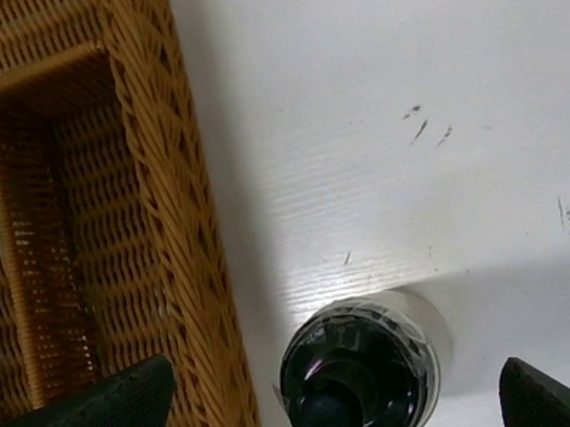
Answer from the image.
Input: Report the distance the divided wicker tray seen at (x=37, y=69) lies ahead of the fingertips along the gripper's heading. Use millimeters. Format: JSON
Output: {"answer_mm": 194}
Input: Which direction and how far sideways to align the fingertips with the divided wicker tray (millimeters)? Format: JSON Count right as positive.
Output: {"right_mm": -161}
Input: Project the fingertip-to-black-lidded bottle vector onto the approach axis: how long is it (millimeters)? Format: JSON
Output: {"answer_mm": 25}
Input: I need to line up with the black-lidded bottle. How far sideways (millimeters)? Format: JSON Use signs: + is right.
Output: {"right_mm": 7}
